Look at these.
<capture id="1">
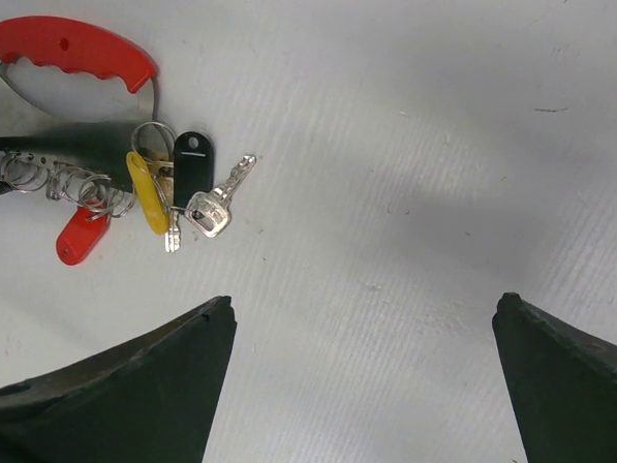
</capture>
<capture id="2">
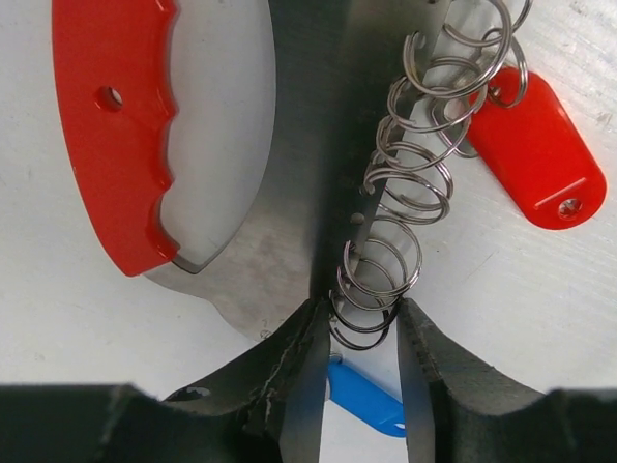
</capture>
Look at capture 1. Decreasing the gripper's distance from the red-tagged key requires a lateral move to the left.
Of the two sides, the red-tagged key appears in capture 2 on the right.
